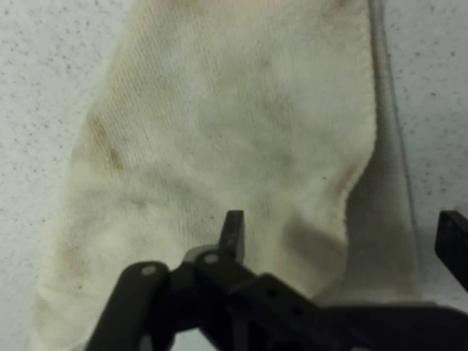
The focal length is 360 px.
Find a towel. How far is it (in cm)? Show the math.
Location: (230, 126)
Opposite edges: (67, 175), (360, 175)
Span in the image = 360 - 67 = 293 px
Real span ≈ 16.3 cm
Depth = focal length · real span / span in the image = 360 · 16.3 / 293 = 20.0 cm
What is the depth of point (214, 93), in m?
0.177
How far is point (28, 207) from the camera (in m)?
0.226
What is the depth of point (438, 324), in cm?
8.9
